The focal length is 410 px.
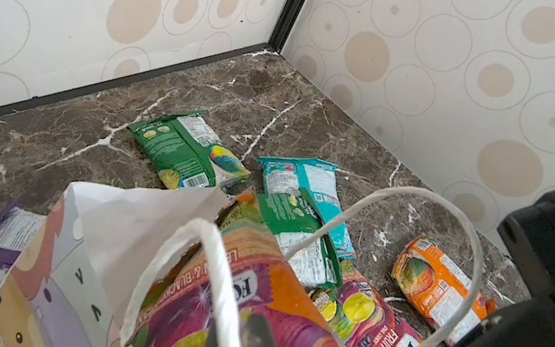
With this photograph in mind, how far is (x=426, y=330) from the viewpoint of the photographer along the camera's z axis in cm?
62.3

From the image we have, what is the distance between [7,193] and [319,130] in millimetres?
539

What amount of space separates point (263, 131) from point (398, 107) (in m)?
0.33

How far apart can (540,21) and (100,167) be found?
73.4cm

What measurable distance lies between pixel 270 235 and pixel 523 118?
729 millimetres

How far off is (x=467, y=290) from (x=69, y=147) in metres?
0.59

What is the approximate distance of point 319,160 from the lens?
2.266ft

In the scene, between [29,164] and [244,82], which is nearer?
[29,164]

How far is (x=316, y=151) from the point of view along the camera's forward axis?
2.532 feet

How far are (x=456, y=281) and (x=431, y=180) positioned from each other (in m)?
0.30

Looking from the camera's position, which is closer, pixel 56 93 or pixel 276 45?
pixel 56 93

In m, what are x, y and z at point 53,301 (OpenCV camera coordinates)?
(-0.101, 0.053, 0.187)

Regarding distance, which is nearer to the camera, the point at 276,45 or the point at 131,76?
the point at 131,76

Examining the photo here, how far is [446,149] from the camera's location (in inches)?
34.47

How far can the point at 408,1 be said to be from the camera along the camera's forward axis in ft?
2.67

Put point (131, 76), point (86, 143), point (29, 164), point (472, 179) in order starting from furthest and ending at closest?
point (472, 179)
point (131, 76)
point (86, 143)
point (29, 164)

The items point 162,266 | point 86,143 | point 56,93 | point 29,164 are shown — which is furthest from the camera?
point 56,93

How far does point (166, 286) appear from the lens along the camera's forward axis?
0.657 feet

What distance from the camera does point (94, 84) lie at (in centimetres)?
63.7

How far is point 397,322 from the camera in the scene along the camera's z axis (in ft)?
1.87

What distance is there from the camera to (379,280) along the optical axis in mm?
640

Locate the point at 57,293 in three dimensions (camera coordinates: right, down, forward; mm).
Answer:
(-99, 49, 186)

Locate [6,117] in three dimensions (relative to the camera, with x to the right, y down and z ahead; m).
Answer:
(-0.371, -0.071, 0.527)
